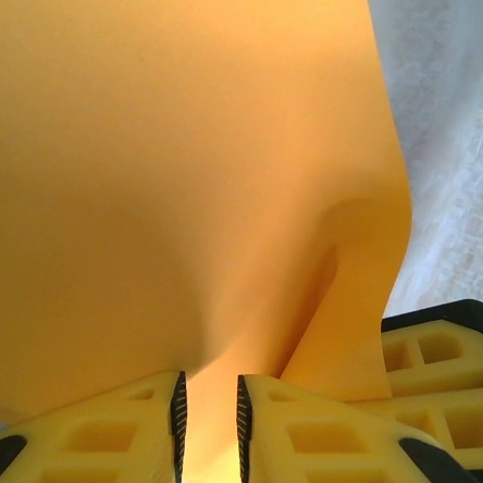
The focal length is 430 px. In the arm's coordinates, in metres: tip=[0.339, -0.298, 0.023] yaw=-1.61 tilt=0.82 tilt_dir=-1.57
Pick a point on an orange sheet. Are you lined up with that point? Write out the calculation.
Orange sheet: at (136, 174)
Where the gripper would land if it went straight down: (195, 382)
Offset right in the image ~ -0.012 m
Offset up in the image ~ 0.051 m
Image right, in the arm's axes = (cos(yaw), sin(yaw)) = (cos(-1.61), sin(-1.61)) = (-0.039, -0.999)
Image up, in the arm's axes = (-sin(yaw), cos(yaw)) = (0.999, -0.039)
Move = offset right * image right + offset up * image up = -0.012 * (-0.039, -0.999) + 0.051 * (0.999, -0.039) = (0.051, 0.010) m
New position = tip + move = (0.339, -0.298) + (0.051, 0.010) = (0.390, -0.288) m
Distance to move = sqrt(0.051**2 + 0.010**2) = 0.052 m
Lined up (within 0.02 m)? 0.052 >= 0.02, so no
